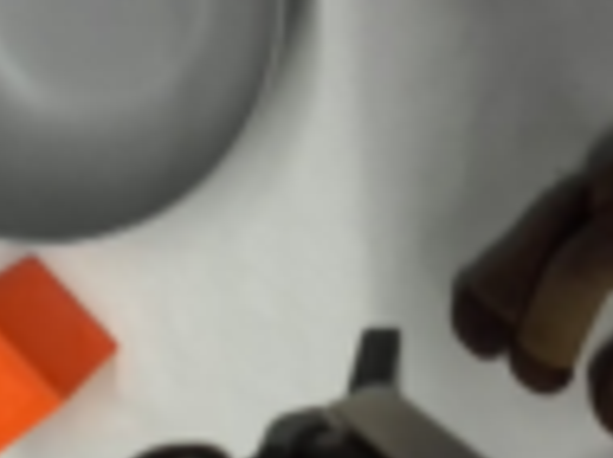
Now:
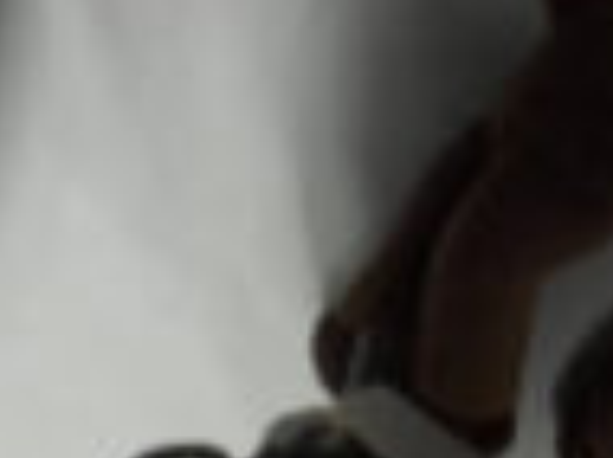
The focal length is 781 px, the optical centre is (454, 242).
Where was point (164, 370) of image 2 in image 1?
[346, 311]
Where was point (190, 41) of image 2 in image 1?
[410, 110]
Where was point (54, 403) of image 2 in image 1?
[269, 321]
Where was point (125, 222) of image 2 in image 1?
[343, 214]
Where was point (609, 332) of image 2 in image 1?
out of view
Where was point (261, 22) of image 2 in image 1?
[457, 106]
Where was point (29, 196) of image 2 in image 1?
[284, 188]
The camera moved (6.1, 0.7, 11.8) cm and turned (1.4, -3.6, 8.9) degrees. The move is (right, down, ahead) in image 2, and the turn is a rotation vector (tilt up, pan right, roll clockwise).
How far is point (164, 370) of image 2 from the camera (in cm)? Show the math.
In image 1: (346, 311)
Lens distortion: small
Without the rotation = (346, 311) rotated by (-1.4, 3.6, -8.9) degrees = (409, 342)
Parallax in x = 409 - 164 = 245 px
Pixels from centre = 409 - 454 = -45 px
Depth = (focal length * move right - pixels from centre * move ahead) / parallax = (781 * 6.1 - (-45) * 11.8) / 245 = (4764.1 - (-531)) / 245 = 5295.1 / 245 = 21.6 cm
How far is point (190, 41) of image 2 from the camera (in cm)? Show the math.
In image 1: (410, 110)
Lens distortion: small
Without the rotation = (410, 110) rotated by (-1.4, 3.6, -8.9) degrees = (441, 134)
Parallax in x = 441 - 190 = 251 px
Pixels from centre = 441 - 454 = -13 px
Depth = (focal length * move right - pixels from centre * move ahead) / parallax = (781 * 6.1 - (-13) * 11.8) / 251 = (4764.1 - (-153.4)) / 251 = 4917.5 / 251 = 19.6 cm
